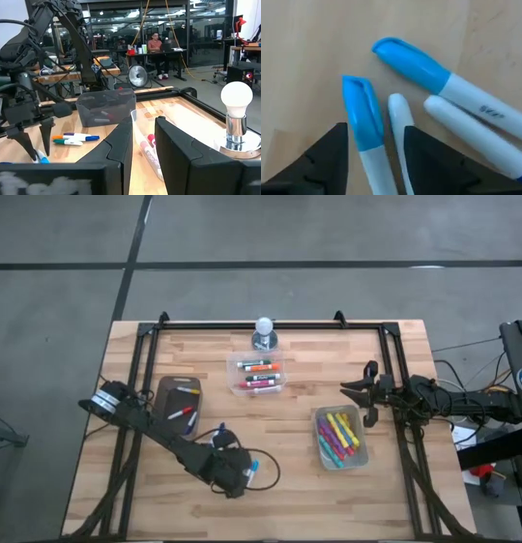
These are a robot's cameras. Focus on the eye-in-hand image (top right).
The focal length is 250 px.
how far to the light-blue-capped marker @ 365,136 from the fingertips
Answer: 0.7 centimeters
